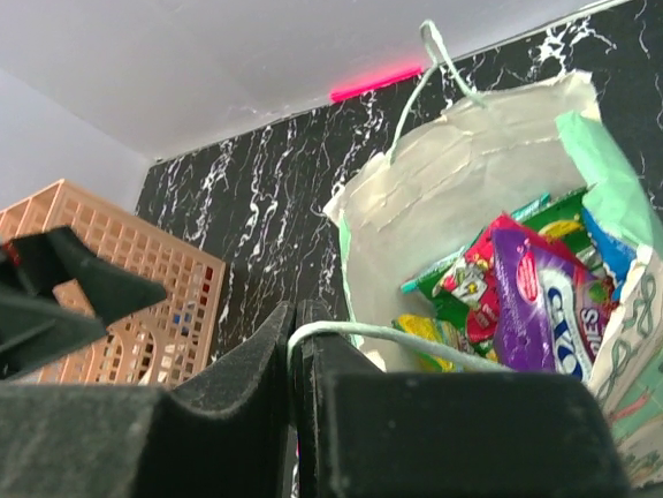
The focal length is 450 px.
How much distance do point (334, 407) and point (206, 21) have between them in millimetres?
756

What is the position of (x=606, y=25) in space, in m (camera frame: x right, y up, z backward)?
(0.311, 0.252, -0.518)

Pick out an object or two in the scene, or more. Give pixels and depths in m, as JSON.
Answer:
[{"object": "snacks", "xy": [541, 297], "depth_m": 0.294}]

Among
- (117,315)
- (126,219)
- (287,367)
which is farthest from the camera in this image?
(126,219)

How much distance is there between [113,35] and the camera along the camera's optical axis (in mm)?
731

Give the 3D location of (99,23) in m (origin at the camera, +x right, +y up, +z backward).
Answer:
(-0.370, 0.359, -0.713)

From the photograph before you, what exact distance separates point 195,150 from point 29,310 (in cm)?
70.6

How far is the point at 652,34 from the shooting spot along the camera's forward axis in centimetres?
48.2

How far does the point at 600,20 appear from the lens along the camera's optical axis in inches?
20.63

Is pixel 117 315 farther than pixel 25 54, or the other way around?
pixel 25 54

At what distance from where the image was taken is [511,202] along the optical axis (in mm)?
356

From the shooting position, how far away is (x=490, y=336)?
34.6 cm

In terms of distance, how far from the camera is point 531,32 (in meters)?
0.57

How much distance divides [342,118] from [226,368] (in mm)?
673

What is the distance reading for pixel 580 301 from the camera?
0.968ft

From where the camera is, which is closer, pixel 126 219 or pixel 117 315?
pixel 117 315

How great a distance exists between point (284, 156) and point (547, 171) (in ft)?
1.65

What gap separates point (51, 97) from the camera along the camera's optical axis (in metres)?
0.90
